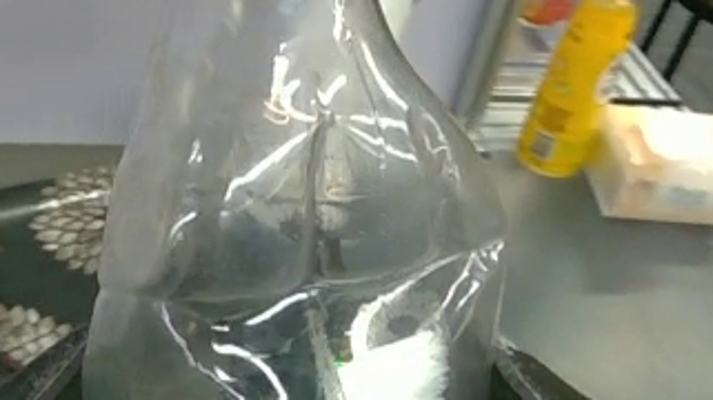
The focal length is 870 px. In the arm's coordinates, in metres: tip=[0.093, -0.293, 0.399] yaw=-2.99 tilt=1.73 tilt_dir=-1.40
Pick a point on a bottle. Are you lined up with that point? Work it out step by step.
Bottle: pixel (287, 363)
Going straight down, the gripper lands at: (287, 344)
Error right in the picture ≈ -0.003 m
Error up in the picture ≈ -0.034 m
Picture right, in the arm's axes = (cos(yaw), sin(yaw)) = (cos(-2.99), sin(-2.99)) = (-0.989, -0.151)
Picture up, in the arm's axes = (-sin(yaw), cos(yaw)) = (0.151, -0.989)
Move = error right * picture right + error up * picture up = -0.003 * (-0.989, -0.151) + (-0.034) * (0.151, -0.989) = (-0.002, 0.034) m
New position = tip + move = (0.093, -0.293) + (-0.002, 0.034) = (0.091, -0.259) m
Distance to move = sqrt((-0.002)^2 + 0.034^2) = 0.034 m
Lined up (within 0.02 m)? 0.034 >= 0.02, so no
